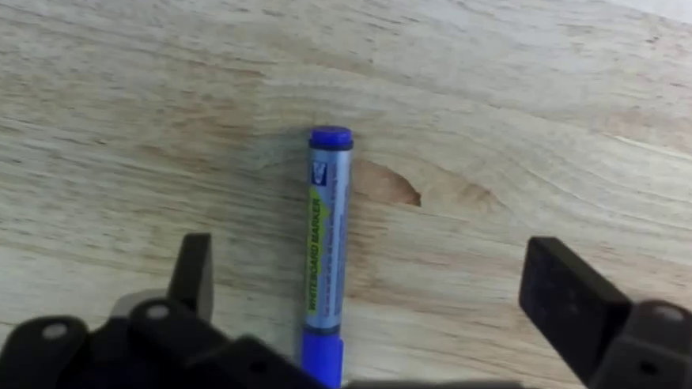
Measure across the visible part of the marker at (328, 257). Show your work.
Actual span ≈ 1.7 cm
Edge pixels: (306, 256), (346, 258)
Span in pixels = √((346 - 306)² + (258 - 256)²) = 40 px
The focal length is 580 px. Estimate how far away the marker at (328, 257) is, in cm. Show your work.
Distance from the camera = focal length × actual span / span in pixels = 580 × 1.7 / 40 = 24.6 cm
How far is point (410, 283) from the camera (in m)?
0.275
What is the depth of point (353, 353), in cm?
28.6
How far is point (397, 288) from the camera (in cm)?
27.6
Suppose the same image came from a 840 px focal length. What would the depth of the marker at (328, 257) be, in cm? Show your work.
Distance from the camera = focal length × actual span / span in pixels = 840 × 1.7 / 40 = 35.7 cm
